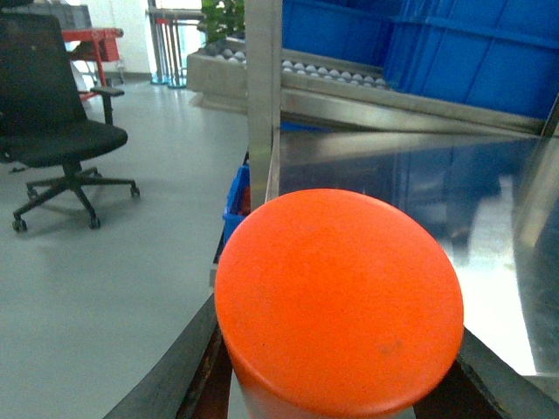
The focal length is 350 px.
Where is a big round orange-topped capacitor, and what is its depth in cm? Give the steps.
Pixel: (341, 309)
Edges: (216, 304), (462, 304)
Size in pixels = 462 − 216 = 246 px
True size ≈ 4.5 cm
Depth = focal length × true size / size in pixels = 350 × 4.5 / 246 = 6.4 cm
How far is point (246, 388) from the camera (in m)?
0.065
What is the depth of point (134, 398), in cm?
6.1
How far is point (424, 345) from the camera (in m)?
0.060
